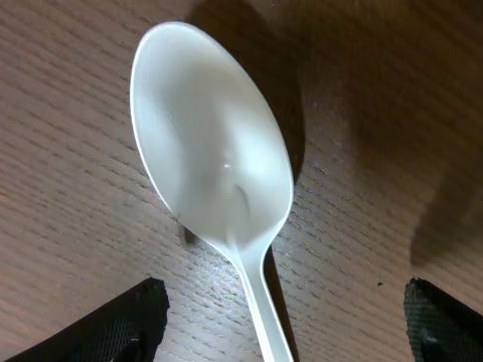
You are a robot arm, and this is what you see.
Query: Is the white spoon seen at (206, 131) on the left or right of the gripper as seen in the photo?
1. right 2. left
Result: 2
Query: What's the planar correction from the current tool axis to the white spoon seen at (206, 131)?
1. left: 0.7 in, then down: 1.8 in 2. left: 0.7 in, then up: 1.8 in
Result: 2
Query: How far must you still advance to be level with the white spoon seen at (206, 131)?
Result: 0.4 in
